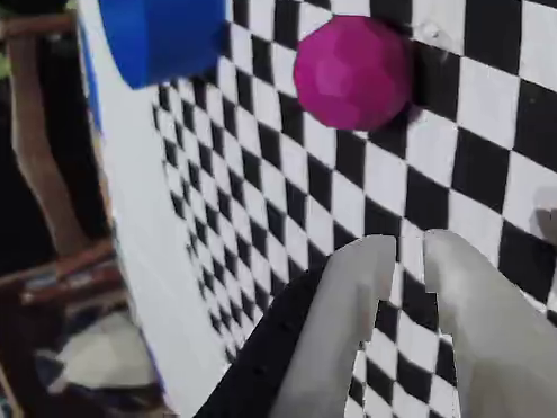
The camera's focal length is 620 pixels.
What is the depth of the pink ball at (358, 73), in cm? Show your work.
Actual span ≈ 3.2 cm
Endpoints: (294, 73), (410, 73)
Span in the image = 410 - 294 = 116 px
Depth = focal length · actual span / span in the image = 620 · 3.2 / 116 = 17.1 cm
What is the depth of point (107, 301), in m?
1.369
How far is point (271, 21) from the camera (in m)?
0.240
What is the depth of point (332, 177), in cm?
23.4
